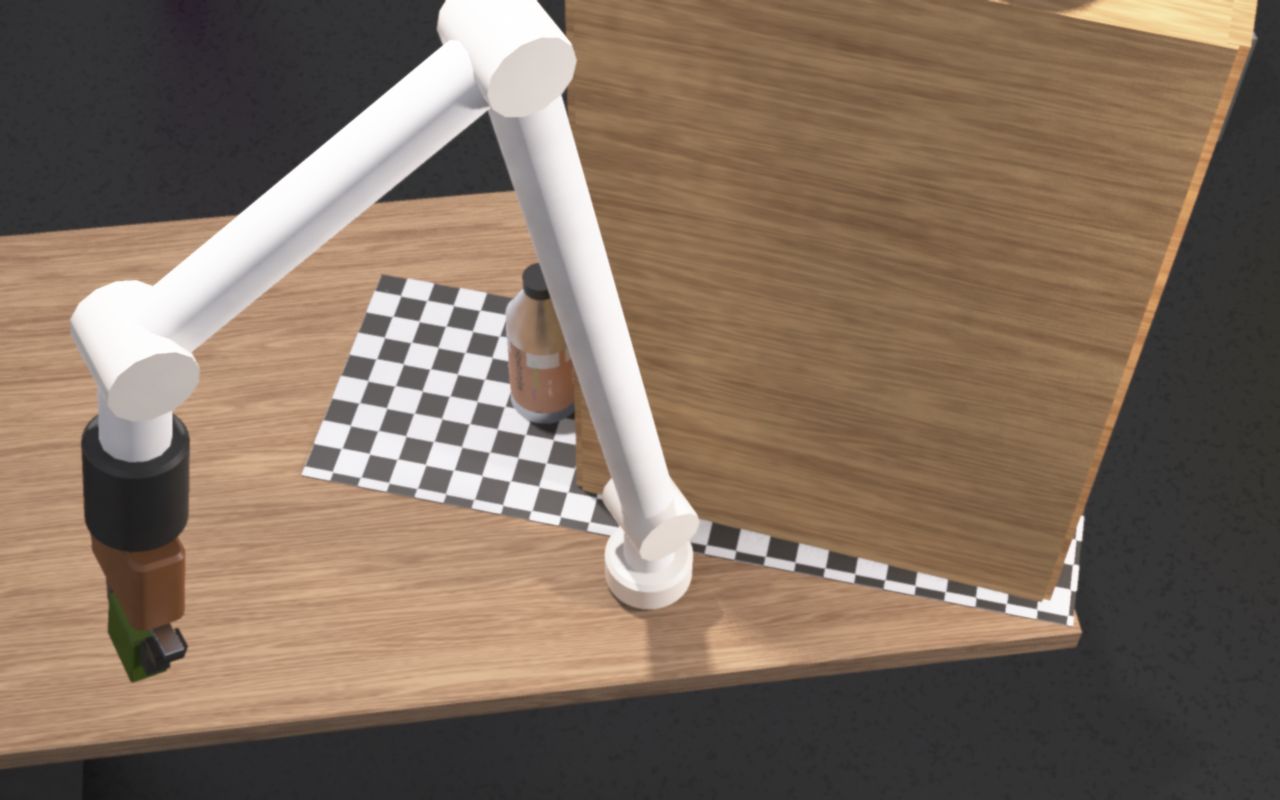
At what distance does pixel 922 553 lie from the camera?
62.15 inches

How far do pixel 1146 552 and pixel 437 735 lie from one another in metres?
1.001

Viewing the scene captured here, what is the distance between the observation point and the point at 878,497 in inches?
60.38

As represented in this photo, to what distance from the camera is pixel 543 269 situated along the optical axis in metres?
1.215

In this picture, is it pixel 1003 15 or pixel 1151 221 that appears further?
pixel 1151 221

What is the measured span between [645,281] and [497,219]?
46.1 cm

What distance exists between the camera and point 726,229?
4.375ft

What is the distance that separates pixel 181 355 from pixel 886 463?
0.618 m

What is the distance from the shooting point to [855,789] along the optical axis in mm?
2435

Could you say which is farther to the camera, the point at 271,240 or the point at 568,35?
the point at 568,35

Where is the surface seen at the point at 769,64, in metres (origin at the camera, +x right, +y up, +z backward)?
(0.081, 0.210, -1.201)

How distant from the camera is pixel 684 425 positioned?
1530 millimetres

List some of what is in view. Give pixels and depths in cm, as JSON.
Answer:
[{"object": "bottle", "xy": [538, 353], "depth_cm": 160.8}]

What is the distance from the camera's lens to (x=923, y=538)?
1561 mm

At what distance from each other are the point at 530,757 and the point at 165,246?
0.936 m

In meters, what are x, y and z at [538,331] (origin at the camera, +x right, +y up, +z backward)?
(-0.084, 0.057, -1.593)

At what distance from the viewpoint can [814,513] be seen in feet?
5.173

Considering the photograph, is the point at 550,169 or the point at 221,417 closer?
the point at 550,169
